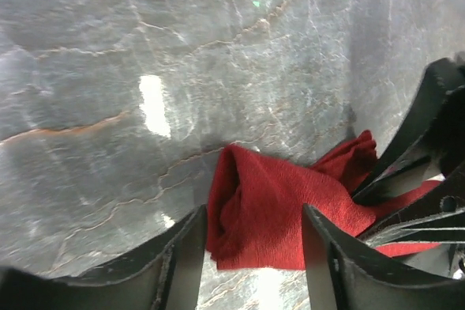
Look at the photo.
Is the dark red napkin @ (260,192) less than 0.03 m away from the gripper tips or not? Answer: Yes
